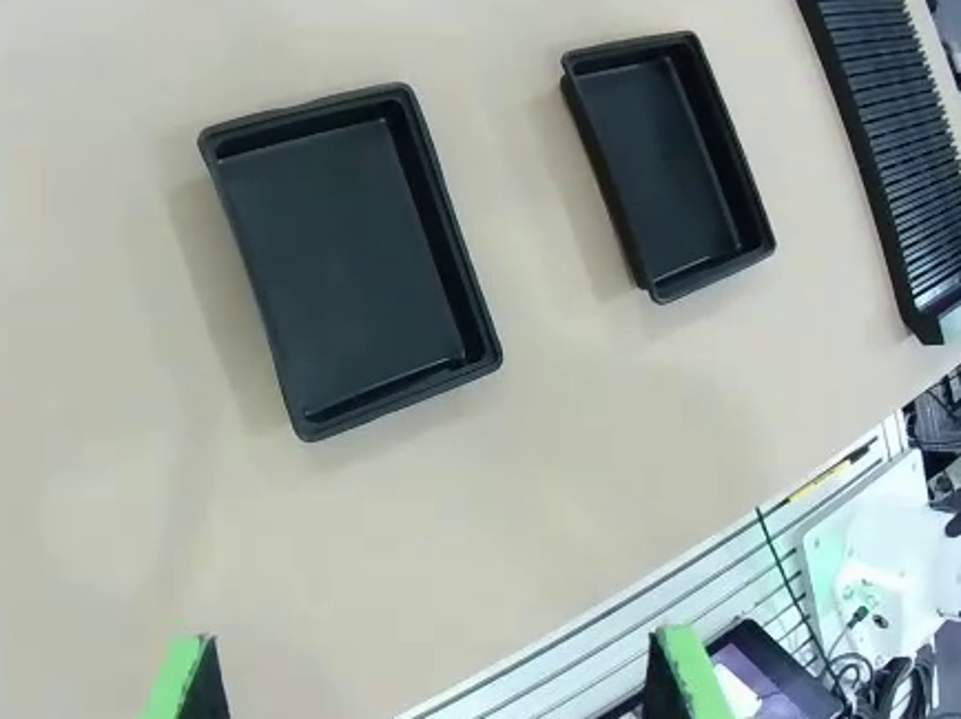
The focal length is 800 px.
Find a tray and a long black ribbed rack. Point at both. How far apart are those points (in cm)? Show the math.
Tray: at (333, 195), depth: about 48.2 cm
Long black ribbed rack: at (948, 284), depth: about 69.5 cm
Offset in the image plane: about 59.0 cm
Depth offset = 69.5 - 48.2 = 21.3 cm
Total distance = sqrt(offset in the image plane^2 + depth offset^2) = sqrt(59.0^2 + 21.3^2) = 62.7 cm
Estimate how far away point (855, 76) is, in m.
0.646
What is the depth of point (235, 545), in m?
0.464
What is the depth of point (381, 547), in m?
0.499
